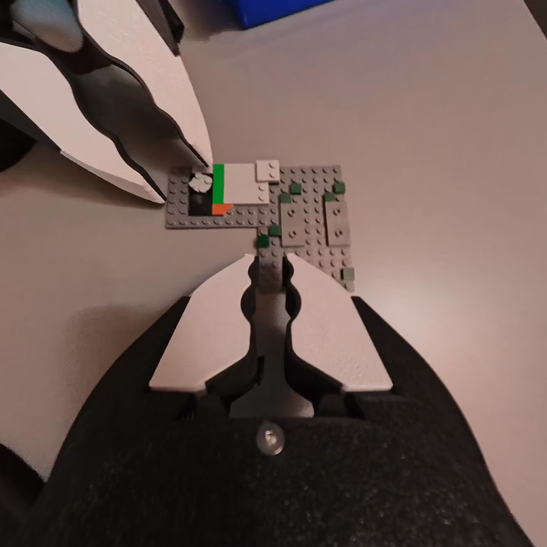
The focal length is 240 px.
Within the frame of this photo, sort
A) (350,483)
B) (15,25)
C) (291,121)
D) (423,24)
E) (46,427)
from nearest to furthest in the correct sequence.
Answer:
(350,483) → (15,25) → (46,427) → (291,121) → (423,24)

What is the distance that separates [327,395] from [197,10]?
1.047 feet

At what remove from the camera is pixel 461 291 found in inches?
6.54

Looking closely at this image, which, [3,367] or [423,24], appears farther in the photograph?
[423,24]

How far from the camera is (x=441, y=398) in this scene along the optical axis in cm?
6.1

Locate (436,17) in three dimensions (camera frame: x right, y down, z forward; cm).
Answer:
(14.9, -23.4, 21.7)

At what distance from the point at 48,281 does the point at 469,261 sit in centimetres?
29.4

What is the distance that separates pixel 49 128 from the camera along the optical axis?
117 millimetres

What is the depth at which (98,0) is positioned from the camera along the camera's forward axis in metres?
0.102

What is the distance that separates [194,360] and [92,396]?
2.6 cm

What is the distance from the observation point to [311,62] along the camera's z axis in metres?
0.203

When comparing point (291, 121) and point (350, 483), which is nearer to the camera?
point (350, 483)

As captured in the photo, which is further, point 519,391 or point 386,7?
point 386,7

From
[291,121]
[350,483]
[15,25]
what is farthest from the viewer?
[291,121]

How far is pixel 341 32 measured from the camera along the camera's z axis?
0.211 m

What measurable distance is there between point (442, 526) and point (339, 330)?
47mm

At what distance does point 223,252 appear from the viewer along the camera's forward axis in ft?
0.548

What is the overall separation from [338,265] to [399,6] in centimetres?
25.7

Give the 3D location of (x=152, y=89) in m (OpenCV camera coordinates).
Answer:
(-0.064, -0.098, 0.124)

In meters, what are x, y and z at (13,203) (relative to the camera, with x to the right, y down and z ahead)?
(-0.190, -0.051, 0.169)

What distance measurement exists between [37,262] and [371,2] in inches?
14.03

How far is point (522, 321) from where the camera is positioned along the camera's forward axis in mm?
163

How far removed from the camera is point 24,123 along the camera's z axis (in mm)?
113
